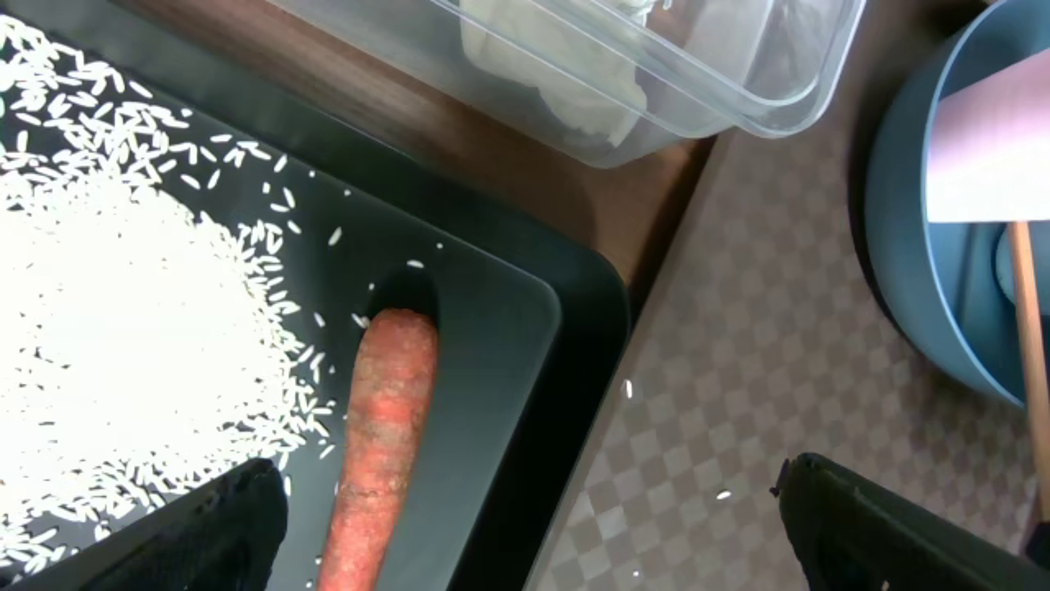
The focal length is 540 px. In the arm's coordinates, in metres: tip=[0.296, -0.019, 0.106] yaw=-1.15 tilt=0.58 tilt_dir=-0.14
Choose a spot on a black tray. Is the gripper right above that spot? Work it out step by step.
Black tray: at (527, 296)
Spot straight below the gripper: (437, 401)
Gap right in the picture ≈ 0.039 m
Gap up in the picture ≈ 0.037 m
Picture right, in the arm's axes = (cos(yaw), sin(yaw)) = (cos(-1.15), sin(-1.15)) = (0.408, -0.913)
Picture up, in the arm's axes = (-sin(yaw), cos(yaw)) = (0.913, 0.408)
Move = gap right × picture right + gap up × picture up = 0.039 × (0.408, -0.913) + 0.037 × (0.913, 0.408) = (0.050, -0.021) m
New position = tip + move = (0.296, -0.019) + (0.050, -0.021) = (0.346, -0.040) m
Length of the move = √(0.050² + (-0.021)²) = 0.054 m
Lined up (within 0.02 m)? 0.054 ≥ 0.02, so no
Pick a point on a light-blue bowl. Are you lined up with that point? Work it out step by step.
Light-blue bowl: at (1011, 30)
Spot straight below the gripper: (437, 401)
Gap right in the picture ≈ 0.282 m
Gap up in the picture ≈ 0.174 m
Picture right, in the arm's axes = (cos(yaw), sin(yaw)) = (cos(-1.15), sin(-1.15)) = (0.408, -0.913)
Picture up, in the arm's axes = (-sin(yaw), cos(yaw)) = (0.913, 0.408)
Move = gap right × picture right + gap up × picture up = 0.282 × (0.408, -0.913) + 0.174 × (0.913, 0.408) = (0.274, -0.186) m
New position = tip + move = (0.296, -0.019) + (0.274, -0.186) = (0.570, -0.205) m
Length of the move = √(0.274² + (-0.186)²) = 0.331 m
Lined up (within 0.02 m)? 0.331 ≥ 0.02, so no
